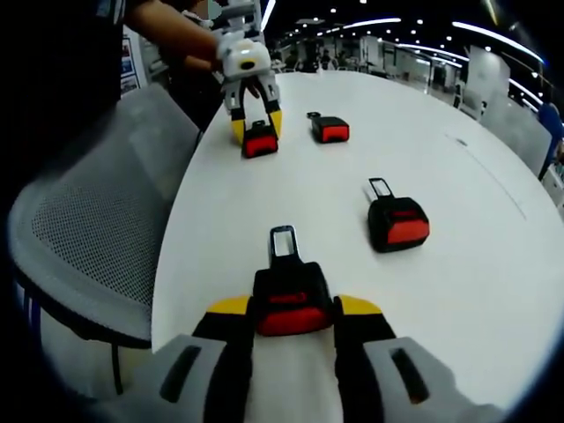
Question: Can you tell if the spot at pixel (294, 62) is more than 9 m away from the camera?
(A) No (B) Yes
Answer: (A) No

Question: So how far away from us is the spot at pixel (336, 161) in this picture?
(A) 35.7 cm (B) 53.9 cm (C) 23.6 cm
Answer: (C) 23.6 cm

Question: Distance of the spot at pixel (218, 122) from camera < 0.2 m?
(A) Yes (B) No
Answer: (B) No

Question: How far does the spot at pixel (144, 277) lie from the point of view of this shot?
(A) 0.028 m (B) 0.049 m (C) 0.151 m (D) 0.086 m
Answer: (C) 0.151 m

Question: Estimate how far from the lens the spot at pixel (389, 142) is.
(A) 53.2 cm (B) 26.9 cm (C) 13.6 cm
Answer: (B) 26.9 cm

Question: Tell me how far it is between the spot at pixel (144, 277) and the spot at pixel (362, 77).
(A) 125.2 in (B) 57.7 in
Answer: (B) 57.7 in

